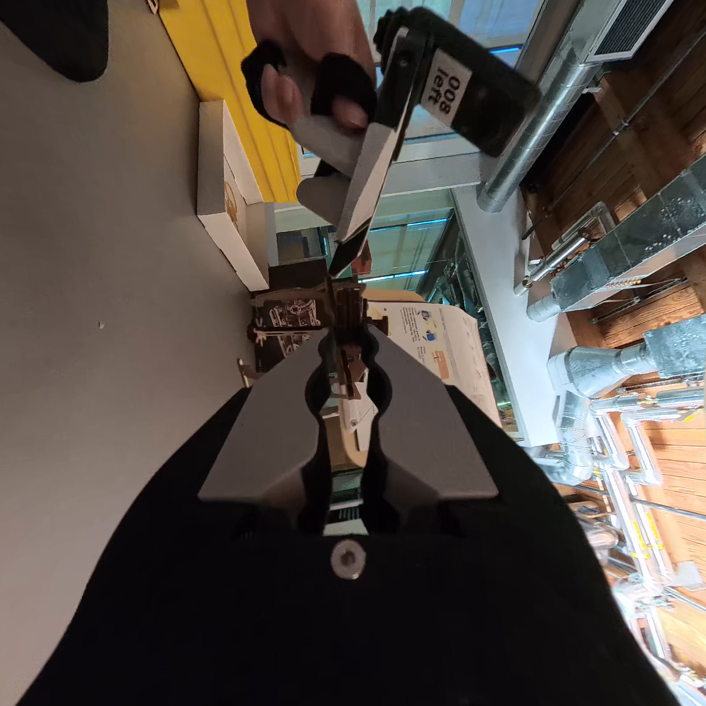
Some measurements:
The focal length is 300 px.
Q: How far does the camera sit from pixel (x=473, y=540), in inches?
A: 2.2 in.
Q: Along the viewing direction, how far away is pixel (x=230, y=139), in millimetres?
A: 424 mm.
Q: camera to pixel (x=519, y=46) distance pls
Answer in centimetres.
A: 253.9 cm.
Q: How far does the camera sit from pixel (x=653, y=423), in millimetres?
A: 2595 mm.
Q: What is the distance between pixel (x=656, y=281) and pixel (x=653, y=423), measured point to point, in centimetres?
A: 122.7 cm.
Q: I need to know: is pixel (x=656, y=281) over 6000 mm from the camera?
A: No.
